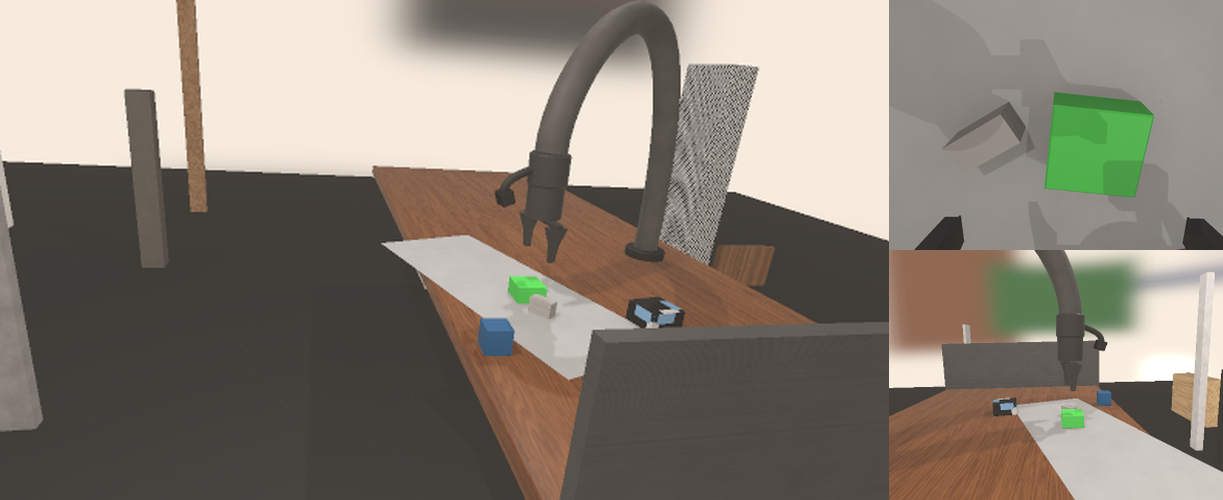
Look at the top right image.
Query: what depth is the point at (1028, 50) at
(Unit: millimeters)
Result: 172 millimeters
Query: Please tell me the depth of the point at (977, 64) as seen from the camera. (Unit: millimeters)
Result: 176 millimeters
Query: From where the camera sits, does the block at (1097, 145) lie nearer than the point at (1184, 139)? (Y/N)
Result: Y
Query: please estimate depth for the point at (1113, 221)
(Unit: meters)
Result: 0.214 meters
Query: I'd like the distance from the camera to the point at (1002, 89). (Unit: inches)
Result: 7.1 inches
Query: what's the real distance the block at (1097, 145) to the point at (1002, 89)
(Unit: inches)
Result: 2.8 inches
